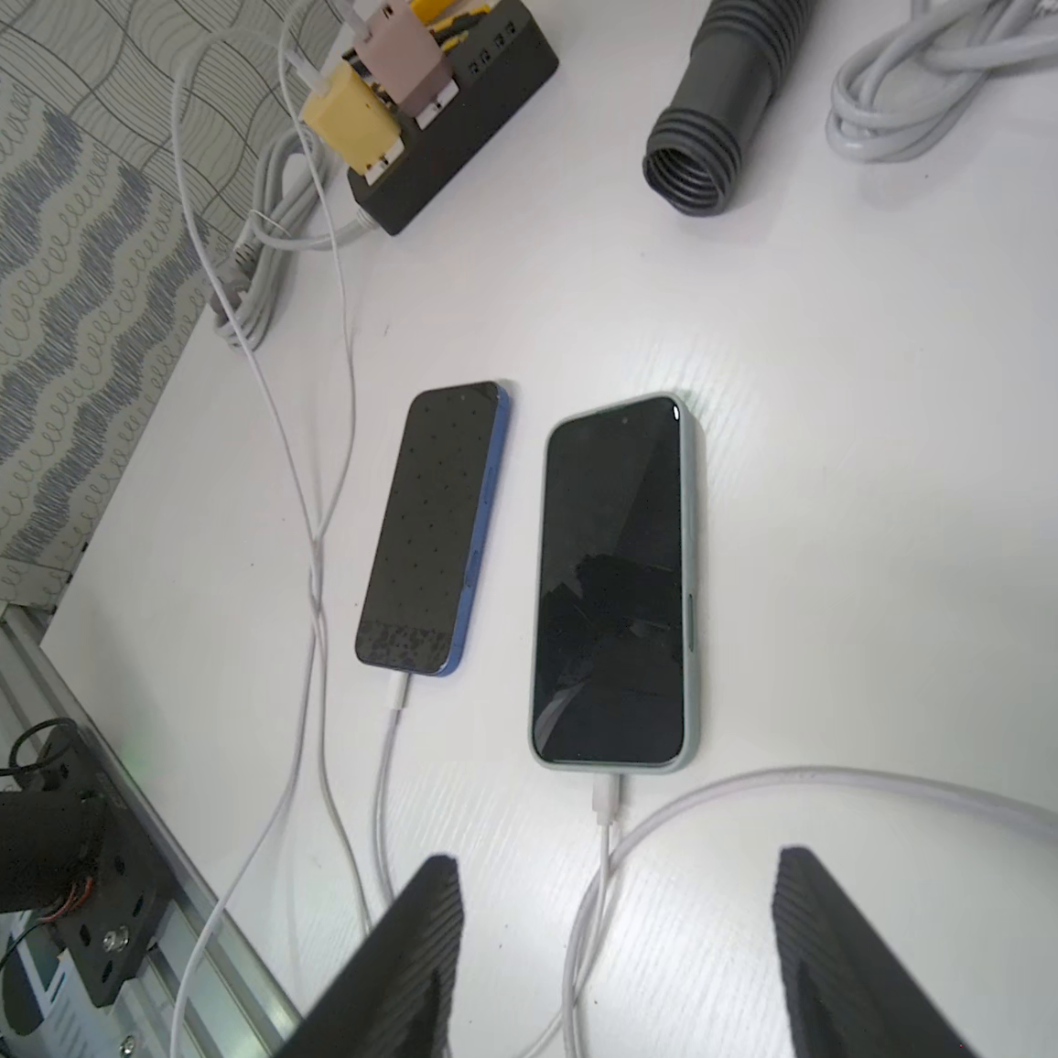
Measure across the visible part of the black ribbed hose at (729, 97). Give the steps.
Actual size ≈ 4.0 cm
Edges: (683, 76), (763, 113)
Size in the image = √((763 − 683)² + (113 − 76)²) = 88 px
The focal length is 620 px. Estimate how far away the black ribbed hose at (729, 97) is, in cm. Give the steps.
Depth = focal length × actual size ÷ size in the image = 620 × 4.0 ÷ 88 = 28.2 cm
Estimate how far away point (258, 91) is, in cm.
63.8
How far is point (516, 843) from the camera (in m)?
0.258
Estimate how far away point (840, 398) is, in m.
0.245
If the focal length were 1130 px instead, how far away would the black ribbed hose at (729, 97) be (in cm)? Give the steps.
Depth = focal length × actual size ÷ size in the image = 1130 × 4.0 ÷ 88 = 51.4 cm
